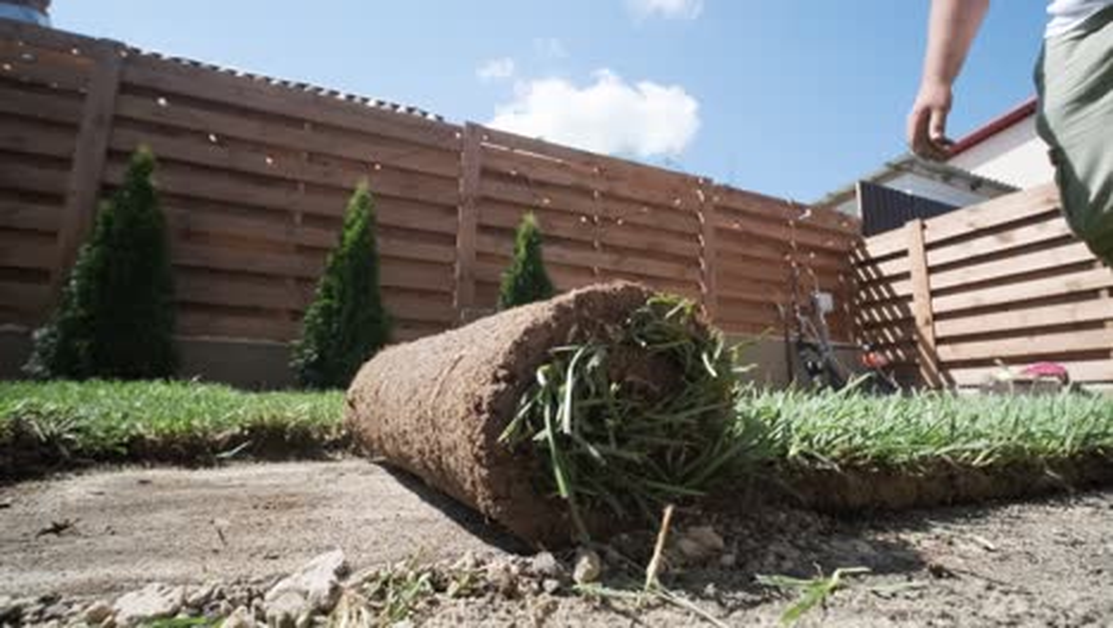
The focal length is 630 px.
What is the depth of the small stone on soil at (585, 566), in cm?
90.5
